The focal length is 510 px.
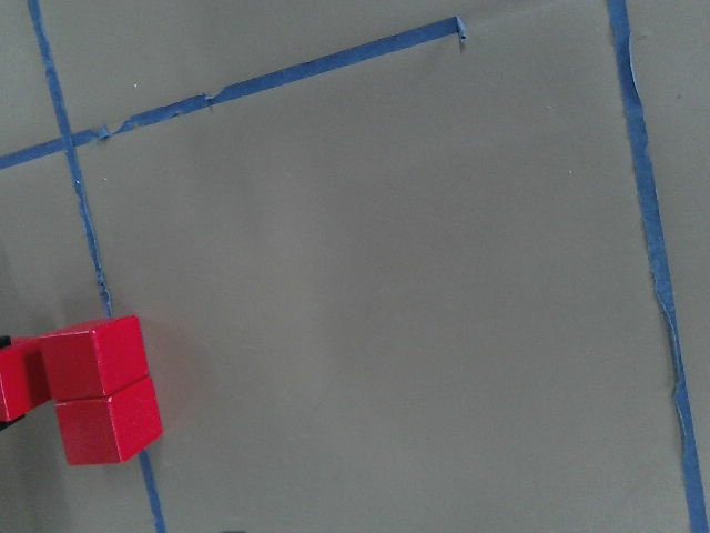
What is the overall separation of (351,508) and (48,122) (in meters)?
0.379

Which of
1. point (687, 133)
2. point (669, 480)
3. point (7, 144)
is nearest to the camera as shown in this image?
point (687, 133)

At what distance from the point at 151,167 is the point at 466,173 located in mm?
233

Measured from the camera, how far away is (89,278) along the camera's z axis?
16.21 inches

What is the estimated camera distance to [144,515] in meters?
0.427

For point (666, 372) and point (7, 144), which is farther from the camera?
point (7, 144)

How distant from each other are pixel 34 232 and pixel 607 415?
0.452 m

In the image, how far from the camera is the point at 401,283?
0.353m

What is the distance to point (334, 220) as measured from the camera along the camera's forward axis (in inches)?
14.13

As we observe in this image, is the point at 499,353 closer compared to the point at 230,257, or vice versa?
the point at 499,353

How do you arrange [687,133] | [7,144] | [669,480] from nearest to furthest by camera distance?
1. [687,133]
2. [669,480]
3. [7,144]

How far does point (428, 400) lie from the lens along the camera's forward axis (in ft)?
1.175

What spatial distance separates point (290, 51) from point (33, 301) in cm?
29.5

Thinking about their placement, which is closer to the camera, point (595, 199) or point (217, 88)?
point (595, 199)

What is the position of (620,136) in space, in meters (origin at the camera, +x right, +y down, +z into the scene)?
(0.160, -0.078, 0.311)

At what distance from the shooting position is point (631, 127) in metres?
0.309

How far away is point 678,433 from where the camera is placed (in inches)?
12.69

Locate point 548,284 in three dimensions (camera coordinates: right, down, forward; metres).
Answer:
(0.124, 0.013, 0.331)

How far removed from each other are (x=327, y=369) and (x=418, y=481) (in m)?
0.103

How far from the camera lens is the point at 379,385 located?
365mm

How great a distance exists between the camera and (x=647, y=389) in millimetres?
324

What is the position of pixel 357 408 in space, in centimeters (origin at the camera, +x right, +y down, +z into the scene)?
(0.1, 10.4, 37.1)

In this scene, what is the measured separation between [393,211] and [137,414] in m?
0.245
